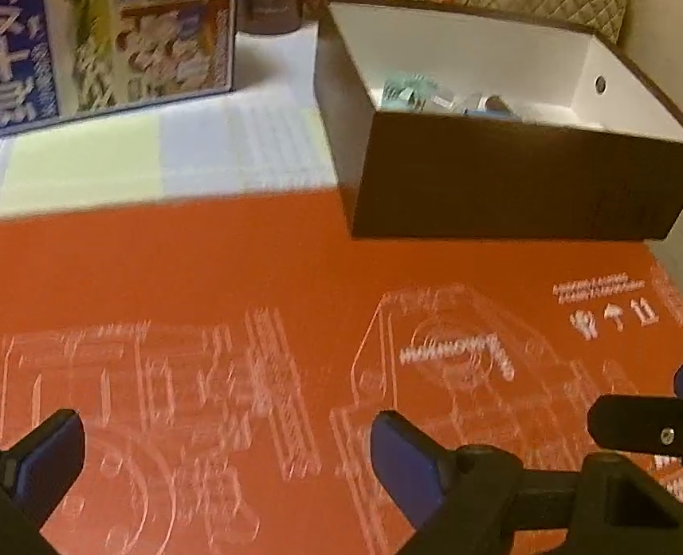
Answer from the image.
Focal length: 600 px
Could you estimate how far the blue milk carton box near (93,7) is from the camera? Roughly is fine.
~0.46 metres.
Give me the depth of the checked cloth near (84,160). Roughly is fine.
~0.50 metres.
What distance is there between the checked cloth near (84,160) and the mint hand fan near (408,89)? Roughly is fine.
~0.33 metres.
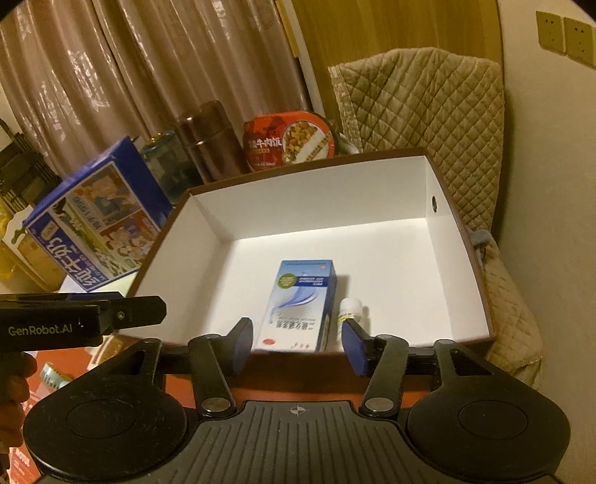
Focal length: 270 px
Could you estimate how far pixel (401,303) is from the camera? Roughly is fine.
~0.31 metres.
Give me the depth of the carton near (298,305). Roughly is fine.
~0.29 metres.
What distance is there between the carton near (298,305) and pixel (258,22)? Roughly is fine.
~1.39 metres.
